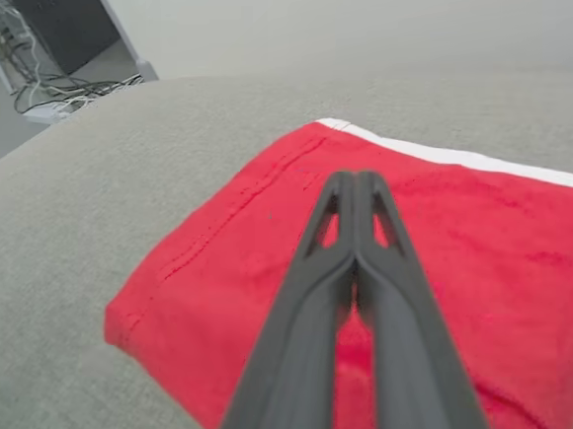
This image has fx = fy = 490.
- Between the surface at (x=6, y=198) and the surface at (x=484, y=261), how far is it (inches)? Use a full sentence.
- The surface at (x=484, y=261) and the surface at (x=6, y=198) are 16.5 in apart.
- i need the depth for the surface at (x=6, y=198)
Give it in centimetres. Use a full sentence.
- From the viewpoint of this photo, the surface at (x=6, y=198) is 45.0 cm away.
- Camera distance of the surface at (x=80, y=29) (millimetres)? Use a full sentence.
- The distance from the camera to the surface at (x=80, y=29) is 1750 mm.
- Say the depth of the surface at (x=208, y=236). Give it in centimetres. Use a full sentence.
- From the viewpoint of this photo, the surface at (x=208, y=236) is 20.3 cm away.
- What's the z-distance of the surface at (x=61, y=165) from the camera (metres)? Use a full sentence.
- The surface at (x=61, y=165) lies at roughly 0.465 m from the camera.
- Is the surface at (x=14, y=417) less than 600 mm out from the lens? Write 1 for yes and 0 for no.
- 1
